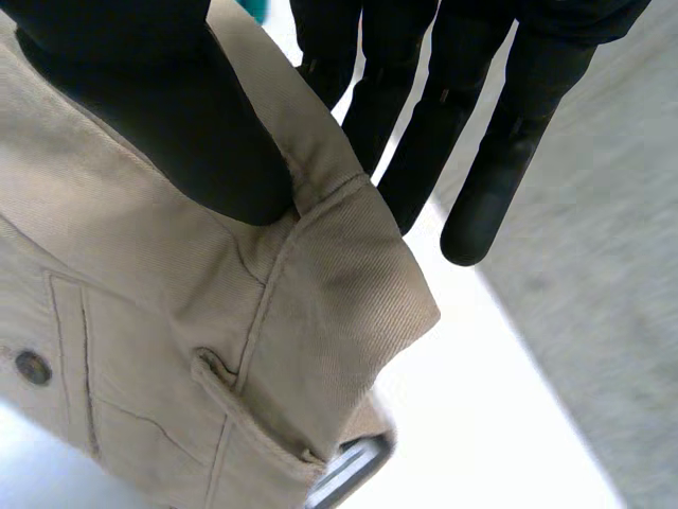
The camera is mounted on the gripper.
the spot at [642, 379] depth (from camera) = 57.9 cm.
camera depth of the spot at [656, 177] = 55.6 cm.
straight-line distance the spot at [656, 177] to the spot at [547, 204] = 14.0 cm.
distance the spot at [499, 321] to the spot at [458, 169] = 27.5 cm.
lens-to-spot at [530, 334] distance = 67.6 cm.
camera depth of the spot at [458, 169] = 74.5 cm.
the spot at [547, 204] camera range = 65.0 cm.
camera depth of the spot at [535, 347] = 67.1 cm.
